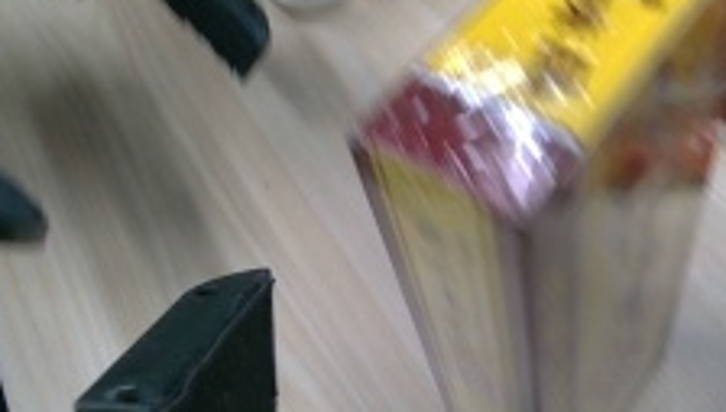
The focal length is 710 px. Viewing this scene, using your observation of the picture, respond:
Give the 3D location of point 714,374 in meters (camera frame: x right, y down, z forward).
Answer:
(0.091, 0.043, 0.171)

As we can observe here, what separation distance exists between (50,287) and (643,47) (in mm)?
207

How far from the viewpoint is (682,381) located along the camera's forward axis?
17.2 cm

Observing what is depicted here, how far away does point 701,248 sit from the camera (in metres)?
0.19

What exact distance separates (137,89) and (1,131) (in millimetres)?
55

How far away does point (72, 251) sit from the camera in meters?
0.24

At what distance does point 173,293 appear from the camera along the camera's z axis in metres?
0.23

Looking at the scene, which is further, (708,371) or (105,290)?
(105,290)

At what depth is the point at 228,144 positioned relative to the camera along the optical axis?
260 mm

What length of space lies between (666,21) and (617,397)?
3.70 inches

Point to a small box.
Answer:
(562,180)

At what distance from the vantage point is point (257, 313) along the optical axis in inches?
3.50

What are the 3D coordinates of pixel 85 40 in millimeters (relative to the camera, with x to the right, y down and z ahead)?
(-116, -69, 318)

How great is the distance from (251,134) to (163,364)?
0.19 m

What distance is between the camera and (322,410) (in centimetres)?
19.0

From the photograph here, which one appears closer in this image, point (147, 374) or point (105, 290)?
point (147, 374)

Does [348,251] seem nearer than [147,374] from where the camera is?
No

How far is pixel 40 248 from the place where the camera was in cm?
24.9
